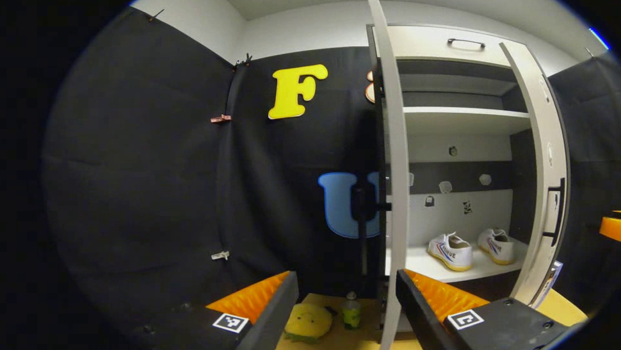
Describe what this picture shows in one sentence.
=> A gripper with orange fingers faces an open white cabinet holding a pair of white shoes, beside a black backdrop decorated with large colourful letters.
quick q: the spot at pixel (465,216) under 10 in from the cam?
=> nope
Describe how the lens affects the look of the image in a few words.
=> Fisheye distortion with dark corners
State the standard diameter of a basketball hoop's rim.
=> 18 inches (about 46 cm)
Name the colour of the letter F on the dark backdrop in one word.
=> Yellow
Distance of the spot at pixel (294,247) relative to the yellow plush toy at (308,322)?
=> 16.6 in
